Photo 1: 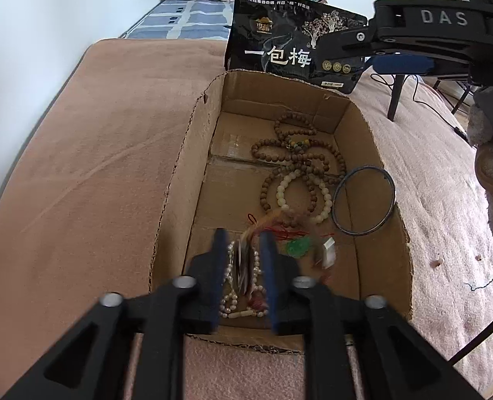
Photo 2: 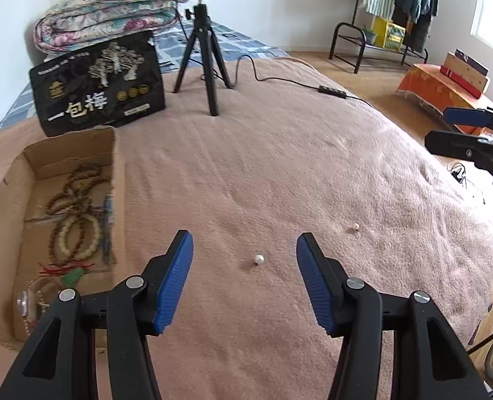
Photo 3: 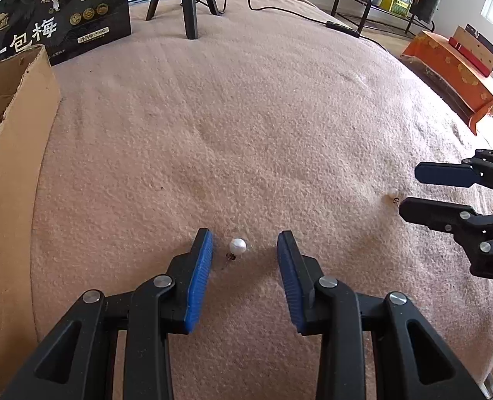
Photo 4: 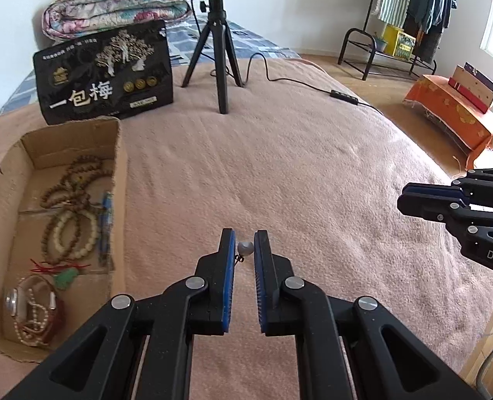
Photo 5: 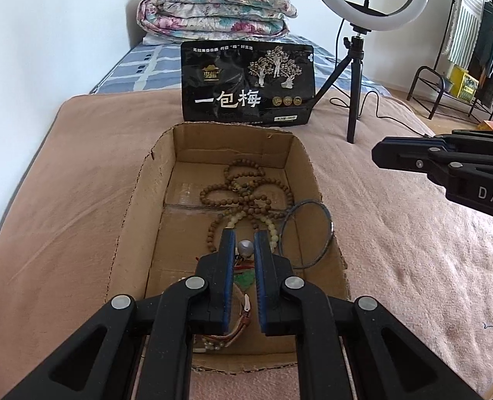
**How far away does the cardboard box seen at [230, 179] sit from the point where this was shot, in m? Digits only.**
0.297

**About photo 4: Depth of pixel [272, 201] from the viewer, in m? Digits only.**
0.270

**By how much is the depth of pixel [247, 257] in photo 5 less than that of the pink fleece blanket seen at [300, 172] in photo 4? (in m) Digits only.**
0.073

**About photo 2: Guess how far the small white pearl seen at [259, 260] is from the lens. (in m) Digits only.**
0.228

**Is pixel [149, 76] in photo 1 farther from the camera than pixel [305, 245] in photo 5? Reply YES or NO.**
YES

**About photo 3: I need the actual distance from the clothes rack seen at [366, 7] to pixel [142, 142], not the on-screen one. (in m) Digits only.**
1.872

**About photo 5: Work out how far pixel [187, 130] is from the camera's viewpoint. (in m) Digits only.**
0.286

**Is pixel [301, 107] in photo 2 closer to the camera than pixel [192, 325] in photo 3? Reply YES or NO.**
NO

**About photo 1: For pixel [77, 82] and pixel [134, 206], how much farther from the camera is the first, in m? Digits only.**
0.086

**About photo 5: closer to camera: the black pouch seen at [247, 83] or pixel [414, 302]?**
pixel [414, 302]

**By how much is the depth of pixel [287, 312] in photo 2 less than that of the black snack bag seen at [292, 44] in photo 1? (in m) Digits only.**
0.103

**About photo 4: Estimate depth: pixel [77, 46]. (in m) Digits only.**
0.237

